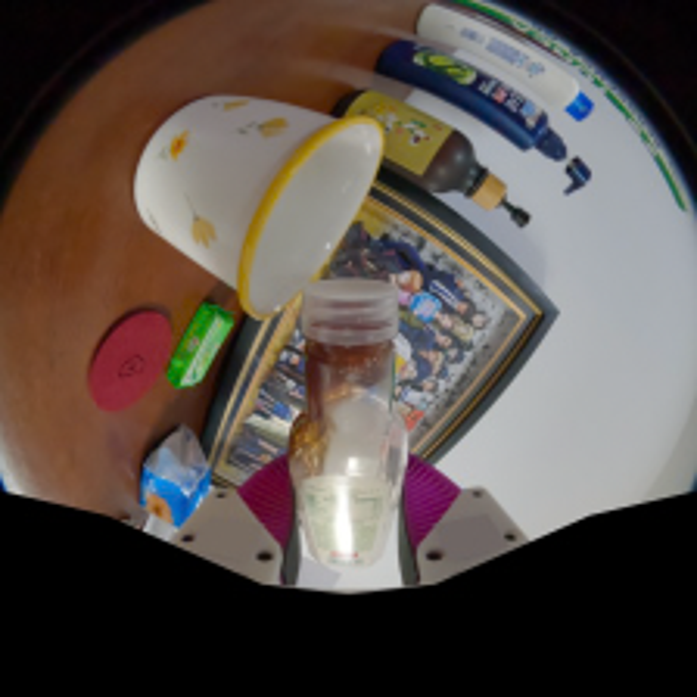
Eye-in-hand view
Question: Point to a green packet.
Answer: 200,343

